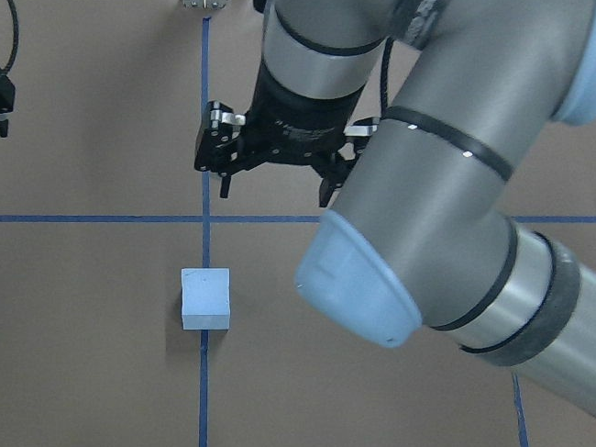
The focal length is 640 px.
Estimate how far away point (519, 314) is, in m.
0.346
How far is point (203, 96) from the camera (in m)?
0.975
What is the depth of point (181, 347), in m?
0.830
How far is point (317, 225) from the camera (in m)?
0.897
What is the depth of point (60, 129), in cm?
94.6
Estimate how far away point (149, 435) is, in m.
0.792
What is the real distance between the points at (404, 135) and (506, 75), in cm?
5.3
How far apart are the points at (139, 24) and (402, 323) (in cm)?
84.5
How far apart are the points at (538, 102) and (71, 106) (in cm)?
77.8
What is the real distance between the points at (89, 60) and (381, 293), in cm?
80.8
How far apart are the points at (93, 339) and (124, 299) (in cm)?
6.7
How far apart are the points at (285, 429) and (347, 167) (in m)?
0.369
